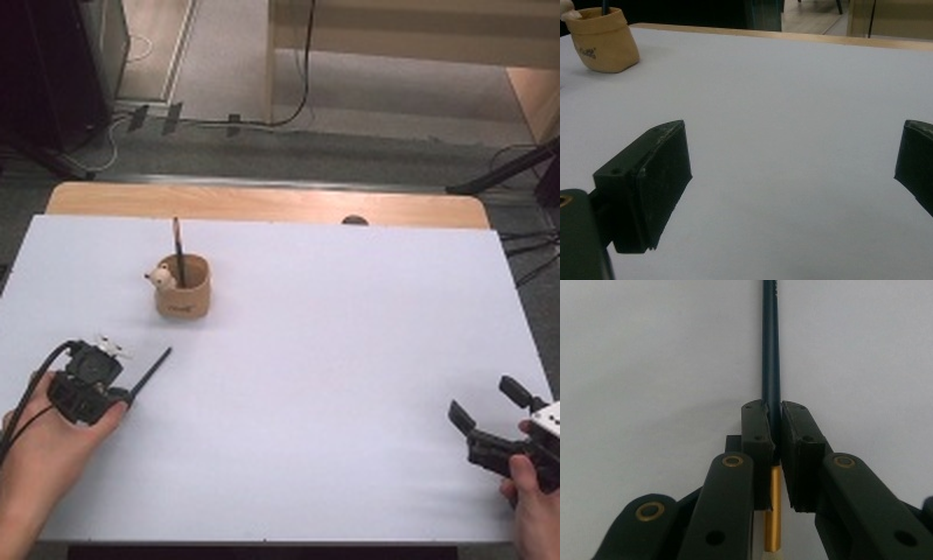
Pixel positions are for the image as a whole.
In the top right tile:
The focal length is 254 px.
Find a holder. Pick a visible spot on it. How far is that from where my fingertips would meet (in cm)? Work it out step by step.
Where the fingertips would meet: at (795, 154), depth ≈ 11.2 cm
Holder: at (604, 40), depth ≈ 35.0 cm
Ahead = object depth - fingertip depth = 35.0 - 11.2 = 23.8 cm
Right of the fingertips ≈ -24.6 cm
Down from the fingertips ≈ -14.5 cm
Distance = √(ahead² + right² + down²) = √(23.8² + (-24.6)² + (-14.5)²) = 37.2 cm
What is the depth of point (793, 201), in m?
0.179
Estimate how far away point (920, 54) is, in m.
0.352
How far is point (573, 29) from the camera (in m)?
0.345
